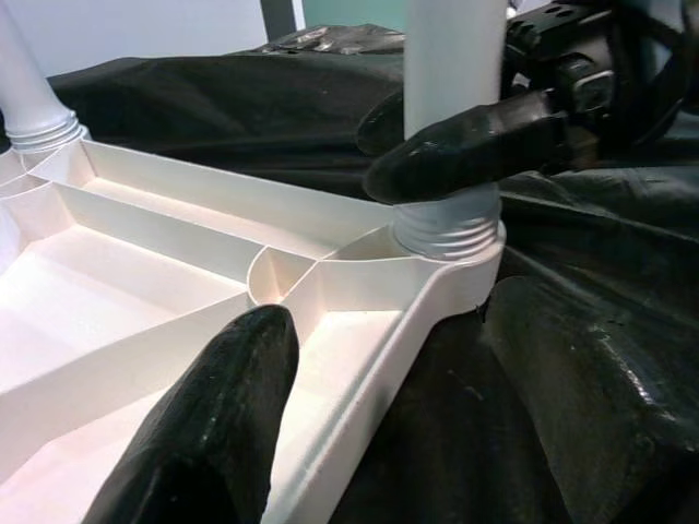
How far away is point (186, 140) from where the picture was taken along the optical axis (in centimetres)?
35.6

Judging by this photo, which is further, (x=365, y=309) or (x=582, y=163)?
(x=365, y=309)

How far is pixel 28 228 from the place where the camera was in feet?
0.876

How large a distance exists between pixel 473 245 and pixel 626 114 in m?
0.072

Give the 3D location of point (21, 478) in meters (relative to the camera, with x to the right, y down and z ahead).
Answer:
(-0.119, 0.078, 0.158)

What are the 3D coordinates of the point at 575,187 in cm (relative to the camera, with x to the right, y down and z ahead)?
(14.7, -4.9, 29.4)

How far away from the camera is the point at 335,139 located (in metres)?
0.347

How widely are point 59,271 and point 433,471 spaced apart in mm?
221

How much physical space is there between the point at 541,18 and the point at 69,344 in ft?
0.775

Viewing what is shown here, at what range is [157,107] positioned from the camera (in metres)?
0.393

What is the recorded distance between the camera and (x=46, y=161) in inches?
11.72

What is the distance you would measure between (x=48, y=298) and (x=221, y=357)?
206 mm

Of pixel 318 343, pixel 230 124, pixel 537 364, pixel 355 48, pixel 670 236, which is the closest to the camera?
pixel 537 364

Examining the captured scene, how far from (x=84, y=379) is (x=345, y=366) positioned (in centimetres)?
10.1

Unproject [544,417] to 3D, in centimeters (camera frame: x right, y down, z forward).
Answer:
(3.4, 2.8, 7.9)

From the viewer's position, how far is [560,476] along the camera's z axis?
74mm

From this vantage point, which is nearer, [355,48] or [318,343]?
[318,343]

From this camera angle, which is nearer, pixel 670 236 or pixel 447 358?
pixel 447 358

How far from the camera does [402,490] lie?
156 mm

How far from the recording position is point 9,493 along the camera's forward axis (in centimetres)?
15.4

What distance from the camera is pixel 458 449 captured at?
0.545 ft

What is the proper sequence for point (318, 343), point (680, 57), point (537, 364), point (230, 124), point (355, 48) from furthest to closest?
point (355, 48)
point (230, 124)
point (318, 343)
point (680, 57)
point (537, 364)

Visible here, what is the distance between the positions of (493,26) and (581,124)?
0.045 metres
